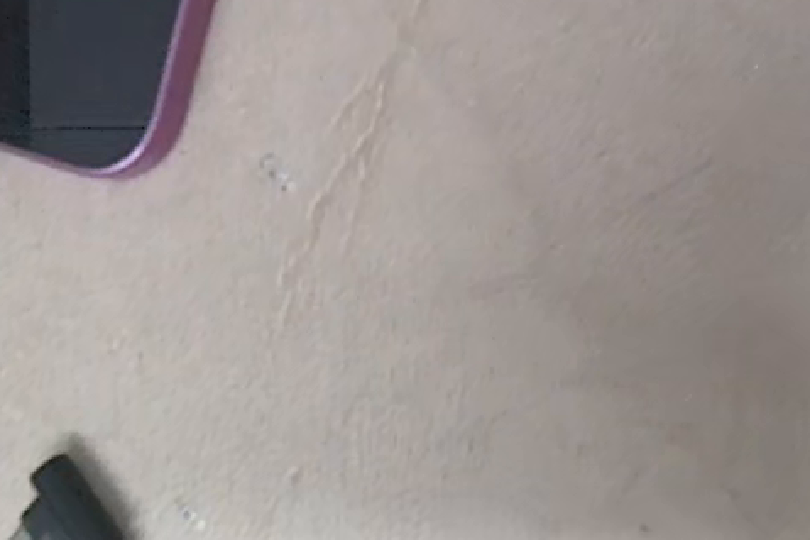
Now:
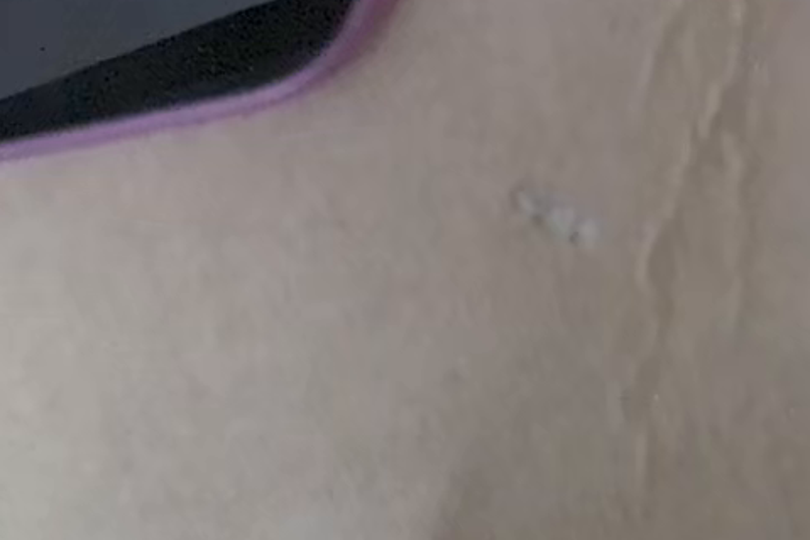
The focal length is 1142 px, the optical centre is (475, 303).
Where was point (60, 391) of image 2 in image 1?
[18, 198]
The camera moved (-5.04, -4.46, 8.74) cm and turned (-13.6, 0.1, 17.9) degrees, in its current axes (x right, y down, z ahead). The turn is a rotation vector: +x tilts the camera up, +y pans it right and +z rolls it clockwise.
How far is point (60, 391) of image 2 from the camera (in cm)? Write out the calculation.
In image 1: (18, 198)
Lens distortion: small
With the camera's turn undone = (18, 198) rotated by (13.6, -0.1, -17.9) degrees = (-54, 73)
Disparity in y = 73 - 391 = -318 px
Pixels from centre = 73 - 303 = -230 px
Depth = (focal length · move down - pixels from centre · move ahead) / disparity = (1142 · (-4.46) - (-230) · 8.74) / (-318) = (-5093.32 - (-2010.2)) / (-318) = -3083.12 / (-318) = 9.7 cm
